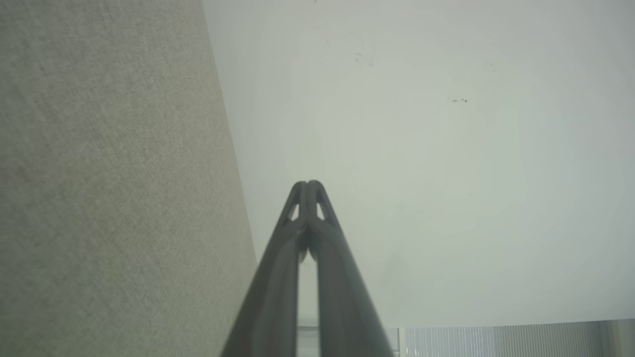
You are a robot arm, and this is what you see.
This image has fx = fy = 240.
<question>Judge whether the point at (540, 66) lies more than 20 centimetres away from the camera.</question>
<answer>yes</answer>
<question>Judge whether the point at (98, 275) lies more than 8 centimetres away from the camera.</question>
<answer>yes</answer>
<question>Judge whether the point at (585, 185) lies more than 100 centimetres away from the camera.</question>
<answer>no</answer>
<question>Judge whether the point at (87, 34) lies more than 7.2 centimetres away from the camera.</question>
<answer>yes</answer>
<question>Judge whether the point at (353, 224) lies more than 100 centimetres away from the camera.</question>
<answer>no</answer>
